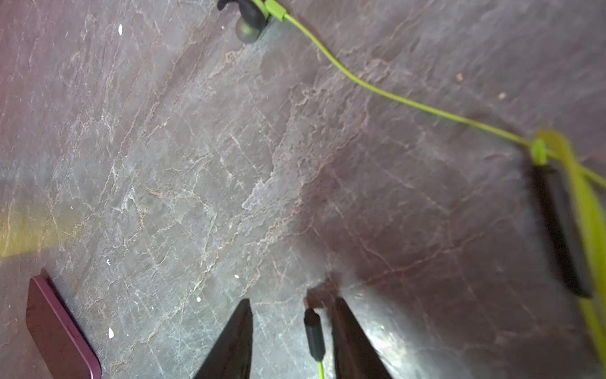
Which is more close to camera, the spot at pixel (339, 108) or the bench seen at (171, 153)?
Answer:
spot at pixel (339, 108)
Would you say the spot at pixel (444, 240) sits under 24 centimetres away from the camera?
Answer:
Yes
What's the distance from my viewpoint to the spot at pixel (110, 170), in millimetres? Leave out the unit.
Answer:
196
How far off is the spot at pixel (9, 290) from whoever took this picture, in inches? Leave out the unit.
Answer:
13
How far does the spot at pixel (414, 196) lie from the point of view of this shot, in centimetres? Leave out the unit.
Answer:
10
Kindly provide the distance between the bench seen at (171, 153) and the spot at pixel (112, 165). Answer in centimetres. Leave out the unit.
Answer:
8
